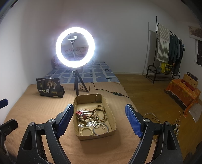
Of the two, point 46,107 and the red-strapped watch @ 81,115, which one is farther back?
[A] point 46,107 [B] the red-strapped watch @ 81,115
A
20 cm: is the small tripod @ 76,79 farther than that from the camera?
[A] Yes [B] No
A
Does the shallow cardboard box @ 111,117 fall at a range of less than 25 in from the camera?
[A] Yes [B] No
A
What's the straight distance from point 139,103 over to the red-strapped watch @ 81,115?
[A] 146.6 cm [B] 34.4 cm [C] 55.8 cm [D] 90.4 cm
D
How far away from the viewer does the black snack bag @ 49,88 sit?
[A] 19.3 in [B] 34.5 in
A
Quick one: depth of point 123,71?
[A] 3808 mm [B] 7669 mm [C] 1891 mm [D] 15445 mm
C
